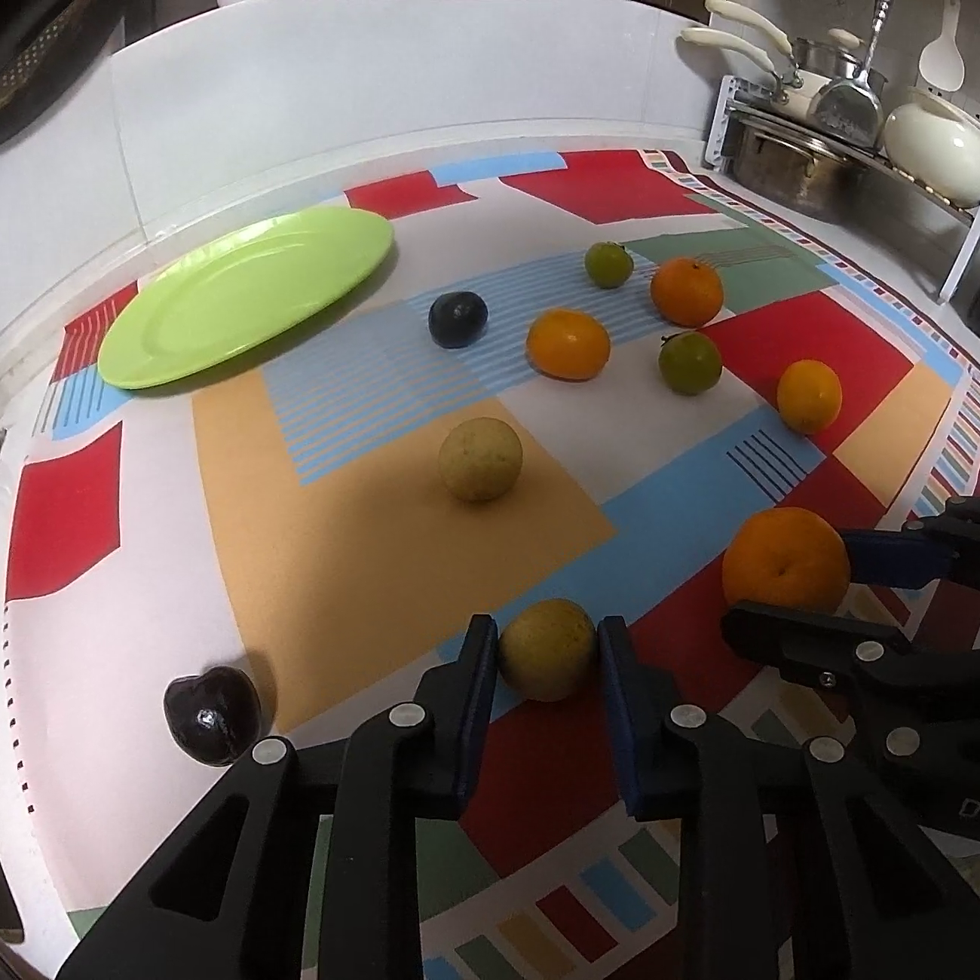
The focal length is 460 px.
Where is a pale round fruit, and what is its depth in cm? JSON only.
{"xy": [482, 451], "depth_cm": 14.3}
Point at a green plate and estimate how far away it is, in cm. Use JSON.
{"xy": [252, 283], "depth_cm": 23.8}
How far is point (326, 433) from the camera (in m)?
0.17
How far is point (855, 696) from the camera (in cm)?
7.8
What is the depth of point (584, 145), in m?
0.42
